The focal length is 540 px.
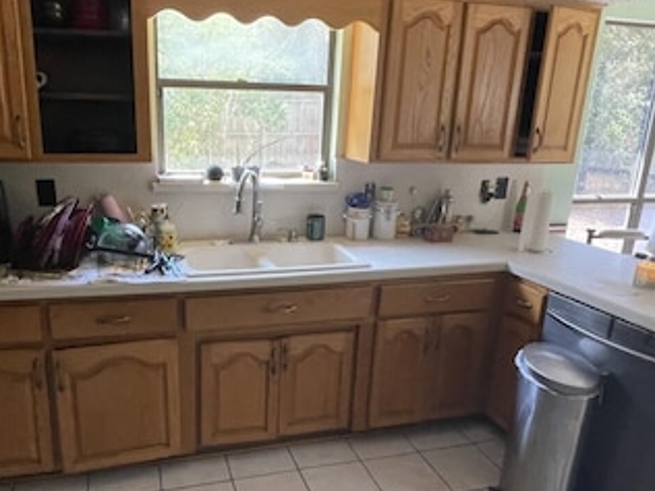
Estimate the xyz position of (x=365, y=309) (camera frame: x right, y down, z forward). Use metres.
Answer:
(0.15, 0.29, 2.39)

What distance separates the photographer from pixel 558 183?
3442 mm

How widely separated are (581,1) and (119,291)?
2604 mm

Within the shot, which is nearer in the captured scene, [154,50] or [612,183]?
[154,50]

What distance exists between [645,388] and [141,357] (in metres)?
1.82

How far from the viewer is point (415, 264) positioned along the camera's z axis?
2.45 m

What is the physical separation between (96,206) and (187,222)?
1.48 feet

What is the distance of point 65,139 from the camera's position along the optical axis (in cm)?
221

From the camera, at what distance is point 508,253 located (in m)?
2.72

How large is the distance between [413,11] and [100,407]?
2188 millimetres

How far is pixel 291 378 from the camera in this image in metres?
2.35

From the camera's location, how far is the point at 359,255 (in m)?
2.56

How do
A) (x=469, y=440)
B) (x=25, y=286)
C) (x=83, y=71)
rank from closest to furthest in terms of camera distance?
(x=25, y=286) < (x=83, y=71) < (x=469, y=440)

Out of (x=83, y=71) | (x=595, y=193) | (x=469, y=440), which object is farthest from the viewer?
(x=595, y=193)

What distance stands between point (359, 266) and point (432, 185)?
36.2 inches

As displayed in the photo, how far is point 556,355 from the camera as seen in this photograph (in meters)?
2.13

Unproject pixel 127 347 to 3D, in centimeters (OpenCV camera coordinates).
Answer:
(-80, 40, 202)

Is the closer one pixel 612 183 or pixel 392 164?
pixel 392 164

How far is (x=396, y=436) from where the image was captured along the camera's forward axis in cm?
268

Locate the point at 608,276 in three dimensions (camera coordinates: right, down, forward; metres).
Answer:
(1.13, 0.14, 2.37)

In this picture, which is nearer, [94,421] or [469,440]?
[94,421]

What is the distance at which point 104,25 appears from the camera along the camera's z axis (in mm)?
2179

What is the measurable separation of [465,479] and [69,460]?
169 cm
